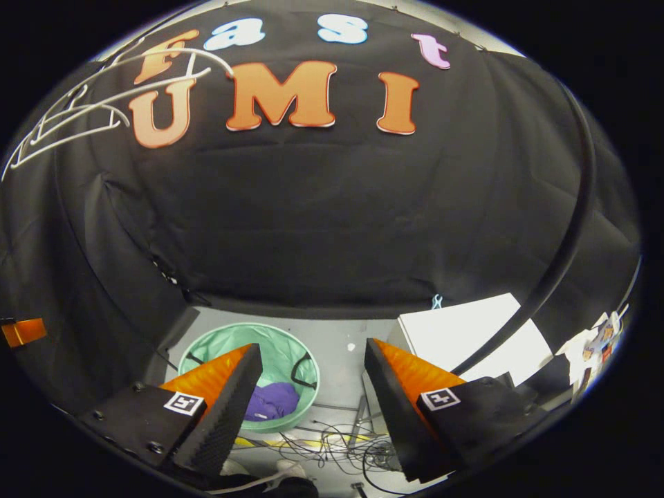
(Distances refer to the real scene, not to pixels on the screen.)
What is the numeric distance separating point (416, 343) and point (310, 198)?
2.107 ft

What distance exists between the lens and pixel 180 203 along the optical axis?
726 millimetres

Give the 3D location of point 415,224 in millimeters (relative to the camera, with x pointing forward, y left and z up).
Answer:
(910, -364, 121)

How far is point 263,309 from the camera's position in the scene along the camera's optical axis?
115.8 centimetres

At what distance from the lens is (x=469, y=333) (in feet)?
1.65

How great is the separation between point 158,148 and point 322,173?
0.66 m

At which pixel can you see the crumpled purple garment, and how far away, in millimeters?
(272, 401), 634 millimeters

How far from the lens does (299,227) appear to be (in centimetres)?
86.4

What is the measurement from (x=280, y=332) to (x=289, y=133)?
0.72 metres

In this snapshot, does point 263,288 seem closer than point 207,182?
No

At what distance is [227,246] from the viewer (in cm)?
87.8

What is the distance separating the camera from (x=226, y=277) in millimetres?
982

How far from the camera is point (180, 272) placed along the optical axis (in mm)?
943

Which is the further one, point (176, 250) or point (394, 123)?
point (176, 250)

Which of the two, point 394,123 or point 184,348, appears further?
point 184,348

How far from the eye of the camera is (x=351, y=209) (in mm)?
840

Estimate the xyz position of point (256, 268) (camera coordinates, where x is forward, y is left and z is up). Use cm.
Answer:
(96.4, 34.1, -9.8)

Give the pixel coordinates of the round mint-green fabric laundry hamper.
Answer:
(223, 340)

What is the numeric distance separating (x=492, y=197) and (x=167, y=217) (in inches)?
59.82
